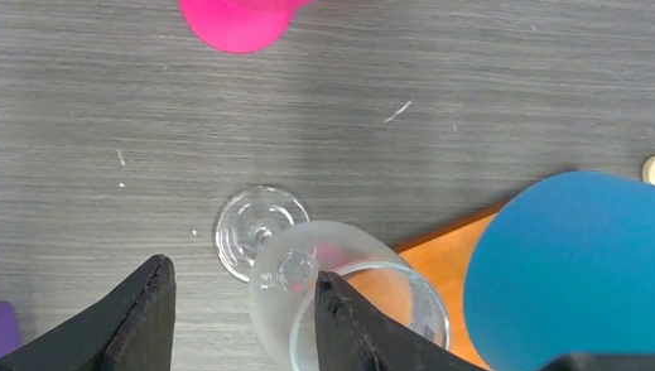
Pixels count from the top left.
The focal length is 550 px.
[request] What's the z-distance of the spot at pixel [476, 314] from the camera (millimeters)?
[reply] It's 190 millimeters away.
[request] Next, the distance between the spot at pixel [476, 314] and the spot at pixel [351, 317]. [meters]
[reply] Around 0.10 meters, point to point.
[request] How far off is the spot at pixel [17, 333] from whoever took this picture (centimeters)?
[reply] Somewhere near 32 centimeters.
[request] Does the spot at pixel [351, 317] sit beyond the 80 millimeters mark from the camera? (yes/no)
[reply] Yes.
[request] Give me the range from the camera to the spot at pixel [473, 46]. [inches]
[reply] Close to 16 inches.
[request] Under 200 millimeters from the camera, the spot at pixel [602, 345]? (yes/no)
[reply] Yes.
